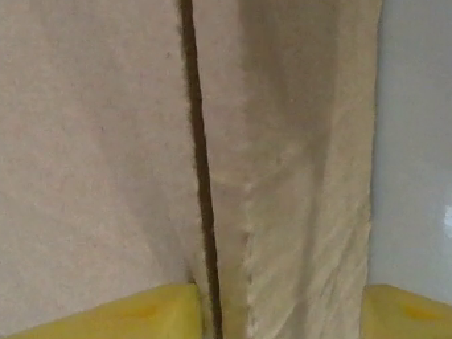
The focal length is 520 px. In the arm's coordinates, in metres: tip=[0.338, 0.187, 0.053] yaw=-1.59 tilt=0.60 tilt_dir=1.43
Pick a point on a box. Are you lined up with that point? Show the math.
Box: pixel (12, 41)
Where the gripper would land, going straight down: (281, 306)
Error right in the image ≈ -0.056 m
Error up in the image ≈ 0.043 m
Image right, in the arm's axes = (cos(yaw), sin(yaw)) = (cos(-1.59), sin(-1.59)) = (-0.019, -1.000)
Image up, in the arm's axes = (-sin(yaw), cos(yaw)) = (1.000, -0.019)
Move = error right · image right + error up · image up = -0.056 · (-0.019, -1.000) + 0.043 · (1.000, -0.019) = (0.044, 0.055) m
Target = tip + move = (0.338, 0.187) + (0.044, 0.055) = (0.382, 0.242) m
Length of the move = √(0.044² + 0.055²) = 0.070 m
Lined up (within 0.02 m)? 0.070 ≥ 0.02, so no
